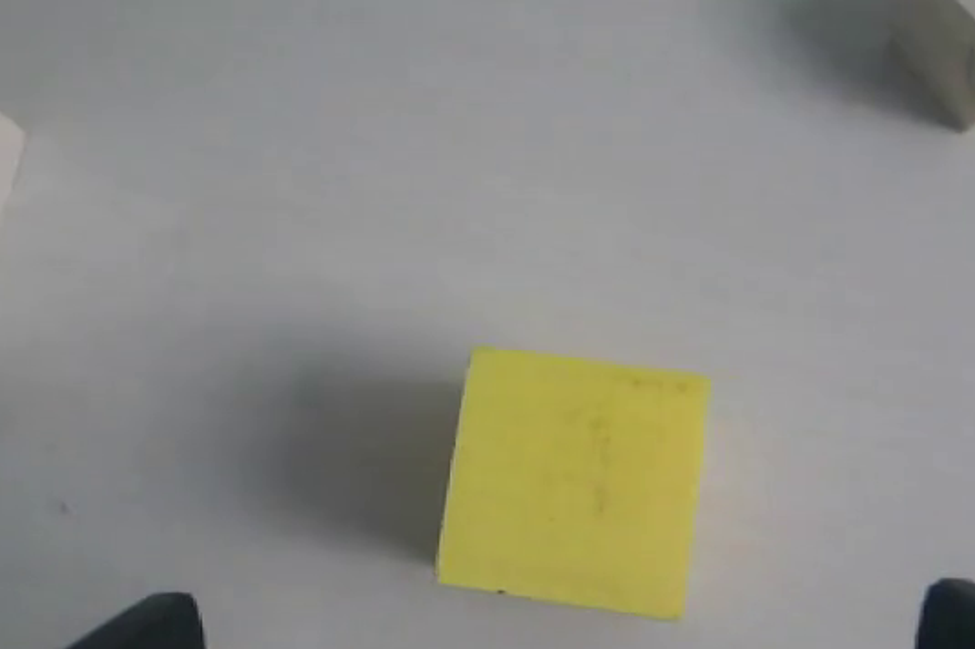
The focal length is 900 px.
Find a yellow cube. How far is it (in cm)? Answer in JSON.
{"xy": [580, 454], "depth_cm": 22.2}
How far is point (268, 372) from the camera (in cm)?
29.6
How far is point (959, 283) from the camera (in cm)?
28.5
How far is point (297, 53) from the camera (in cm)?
32.0
